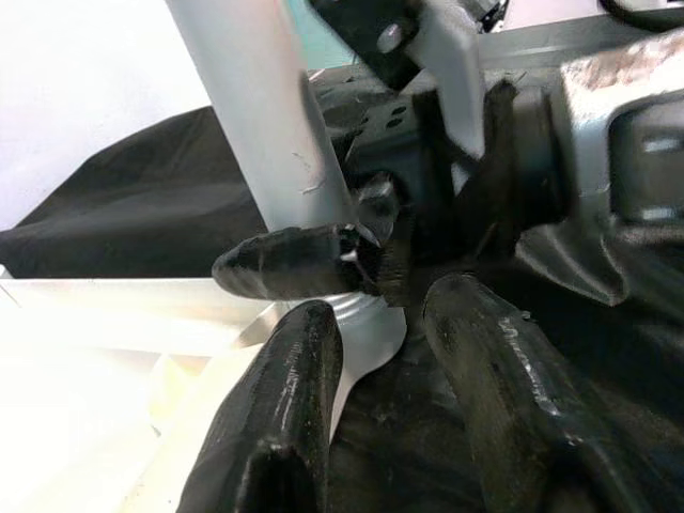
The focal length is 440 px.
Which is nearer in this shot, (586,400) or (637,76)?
(586,400)

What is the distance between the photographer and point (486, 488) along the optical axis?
7.1cm

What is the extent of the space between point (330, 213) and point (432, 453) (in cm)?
10.1

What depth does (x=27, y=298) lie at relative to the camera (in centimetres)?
29.4

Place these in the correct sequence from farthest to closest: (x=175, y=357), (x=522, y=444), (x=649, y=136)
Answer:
1. (x=175, y=357)
2. (x=649, y=136)
3. (x=522, y=444)

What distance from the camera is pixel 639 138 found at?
0.113 m

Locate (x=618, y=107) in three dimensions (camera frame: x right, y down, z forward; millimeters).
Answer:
(72, -40, 114)

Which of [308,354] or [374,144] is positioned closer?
[308,354]

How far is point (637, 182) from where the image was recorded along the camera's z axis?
11.8cm

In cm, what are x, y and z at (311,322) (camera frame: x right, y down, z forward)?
(-0.7, 1.2, 8.3)

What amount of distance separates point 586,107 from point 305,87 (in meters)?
0.087

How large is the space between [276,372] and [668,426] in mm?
154

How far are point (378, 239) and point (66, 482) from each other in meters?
0.182

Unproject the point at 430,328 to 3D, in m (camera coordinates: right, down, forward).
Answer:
(0.020, 0.017, 0.104)

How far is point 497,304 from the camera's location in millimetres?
80

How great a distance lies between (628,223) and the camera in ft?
0.415

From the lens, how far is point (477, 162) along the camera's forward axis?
127 mm

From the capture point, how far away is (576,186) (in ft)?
0.415

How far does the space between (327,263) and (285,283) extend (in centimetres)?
2.1

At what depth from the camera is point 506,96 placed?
0.433 feet

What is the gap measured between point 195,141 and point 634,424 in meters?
0.465

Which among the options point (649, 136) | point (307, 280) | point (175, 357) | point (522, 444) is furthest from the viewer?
point (175, 357)
